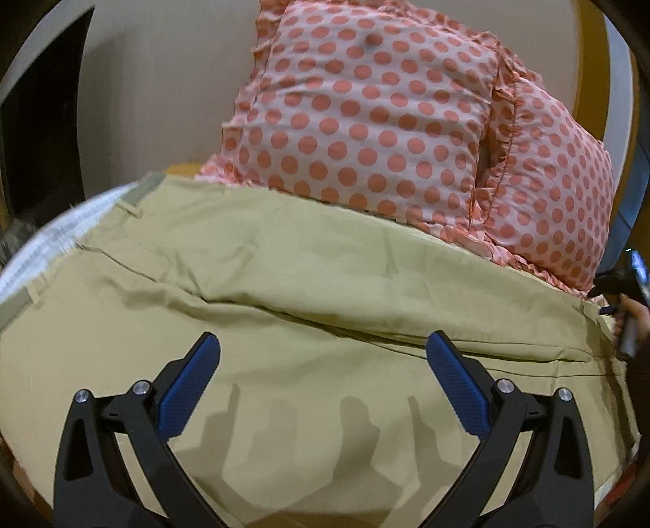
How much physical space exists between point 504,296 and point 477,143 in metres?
0.264

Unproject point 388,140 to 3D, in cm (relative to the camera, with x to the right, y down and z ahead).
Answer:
(9.4, -18.4, 32.4)

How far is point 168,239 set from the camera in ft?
0.716

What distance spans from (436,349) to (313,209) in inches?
10.05

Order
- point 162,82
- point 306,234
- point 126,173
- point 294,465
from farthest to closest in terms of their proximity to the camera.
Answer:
point 126,173, point 162,82, point 306,234, point 294,465

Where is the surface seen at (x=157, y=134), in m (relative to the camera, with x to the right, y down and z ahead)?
(-0.425, -0.334, 0.463)

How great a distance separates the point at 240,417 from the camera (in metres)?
0.118

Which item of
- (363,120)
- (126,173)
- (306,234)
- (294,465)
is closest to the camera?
(294,465)

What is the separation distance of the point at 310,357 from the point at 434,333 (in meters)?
0.087

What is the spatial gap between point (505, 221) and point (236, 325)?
1.475ft

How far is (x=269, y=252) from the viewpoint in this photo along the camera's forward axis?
24.6 centimetres

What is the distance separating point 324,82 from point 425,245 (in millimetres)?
281

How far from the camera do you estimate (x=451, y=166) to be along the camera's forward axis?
335mm

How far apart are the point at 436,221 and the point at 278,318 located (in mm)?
295

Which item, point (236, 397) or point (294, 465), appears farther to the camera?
point (236, 397)

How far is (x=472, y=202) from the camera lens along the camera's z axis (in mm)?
371

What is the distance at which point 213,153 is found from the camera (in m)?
0.483

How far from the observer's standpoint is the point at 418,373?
0.158m

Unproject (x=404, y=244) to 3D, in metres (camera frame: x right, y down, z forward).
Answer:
(0.096, -0.026, 0.286)

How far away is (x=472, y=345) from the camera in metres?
0.174

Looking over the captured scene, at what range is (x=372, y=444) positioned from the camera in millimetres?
117

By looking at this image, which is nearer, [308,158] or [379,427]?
[379,427]
